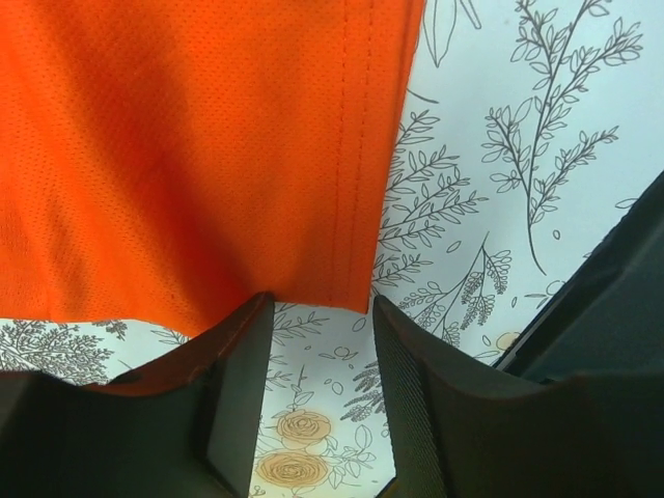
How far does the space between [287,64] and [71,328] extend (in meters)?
0.13

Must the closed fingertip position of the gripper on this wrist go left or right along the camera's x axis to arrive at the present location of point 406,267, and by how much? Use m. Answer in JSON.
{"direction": "right", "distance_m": 0.030}

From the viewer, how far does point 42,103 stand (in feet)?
0.33

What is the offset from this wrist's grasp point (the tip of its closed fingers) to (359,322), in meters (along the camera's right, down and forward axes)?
(0.015, 0.009, 0.007)

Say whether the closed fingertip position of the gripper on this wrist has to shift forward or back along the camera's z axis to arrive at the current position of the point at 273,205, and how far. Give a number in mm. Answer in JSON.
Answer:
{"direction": "back", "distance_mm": 22}

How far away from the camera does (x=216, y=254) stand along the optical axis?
135mm

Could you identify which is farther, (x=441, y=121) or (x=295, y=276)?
(x=295, y=276)

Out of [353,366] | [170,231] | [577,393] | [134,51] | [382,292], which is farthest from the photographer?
[353,366]

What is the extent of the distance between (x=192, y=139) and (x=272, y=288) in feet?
0.19

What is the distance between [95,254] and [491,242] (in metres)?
0.13

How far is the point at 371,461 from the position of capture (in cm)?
21.4

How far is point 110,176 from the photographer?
11.1 centimetres

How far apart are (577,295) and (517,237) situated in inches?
1.59

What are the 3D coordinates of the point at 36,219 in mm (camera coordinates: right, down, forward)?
(-91, -11, 127)

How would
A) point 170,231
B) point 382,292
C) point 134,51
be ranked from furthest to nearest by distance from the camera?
point 382,292, point 170,231, point 134,51

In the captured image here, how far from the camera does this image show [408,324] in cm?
10.8

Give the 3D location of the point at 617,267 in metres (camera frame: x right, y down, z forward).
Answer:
(0.106, 0.005, 0.145)

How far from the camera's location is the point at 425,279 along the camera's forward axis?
144 mm

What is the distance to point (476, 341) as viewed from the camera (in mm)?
162

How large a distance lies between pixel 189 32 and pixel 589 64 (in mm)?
103

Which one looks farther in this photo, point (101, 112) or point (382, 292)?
point (382, 292)

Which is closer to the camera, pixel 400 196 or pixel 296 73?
pixel 296 73

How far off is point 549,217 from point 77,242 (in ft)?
0.51

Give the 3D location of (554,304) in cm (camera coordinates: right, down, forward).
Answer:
(8.7, 1.9, 15.2)

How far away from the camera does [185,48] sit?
0.334 ft

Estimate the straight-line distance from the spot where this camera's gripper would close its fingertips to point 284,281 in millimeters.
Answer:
16

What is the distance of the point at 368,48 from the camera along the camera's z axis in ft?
0.33
